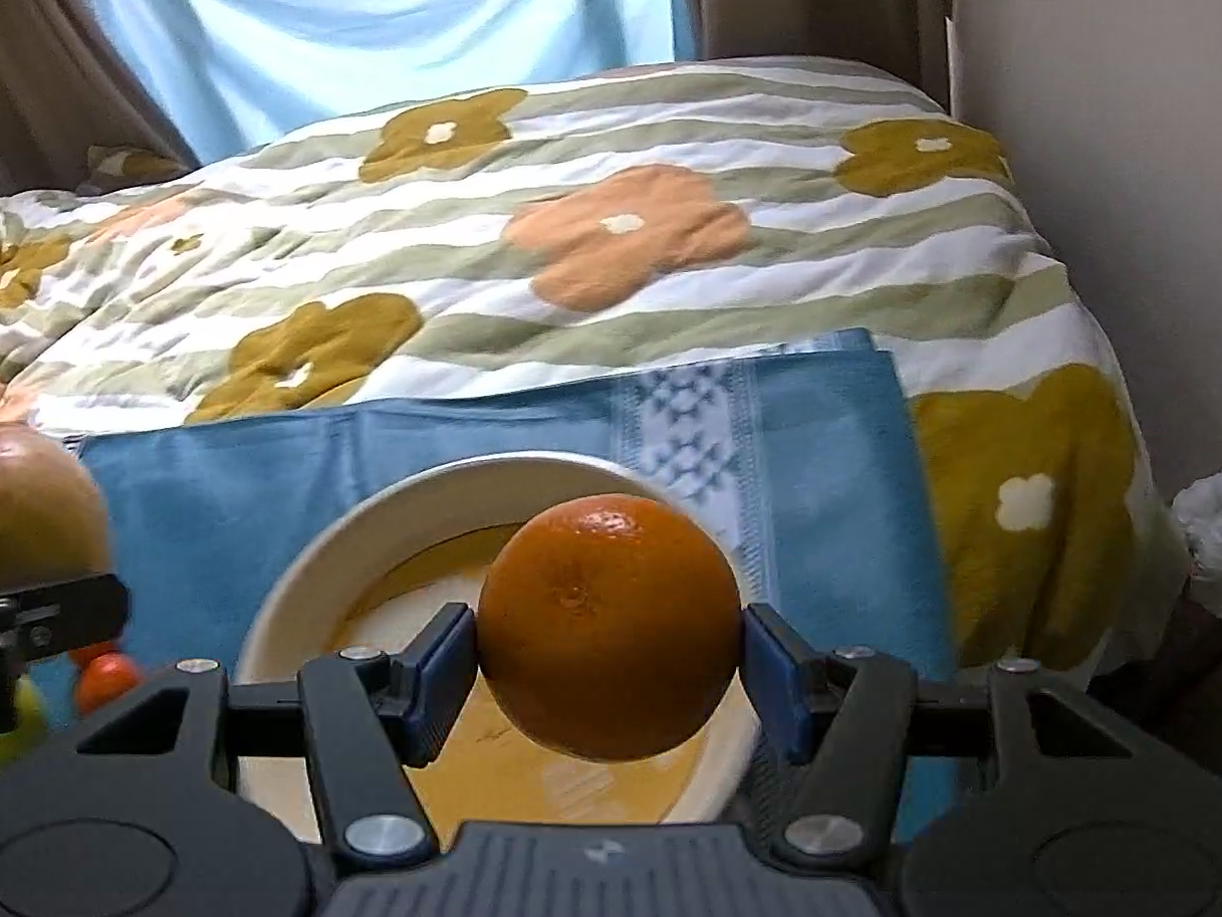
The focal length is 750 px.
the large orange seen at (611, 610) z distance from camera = 4.9 in
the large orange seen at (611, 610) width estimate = 1.8 in
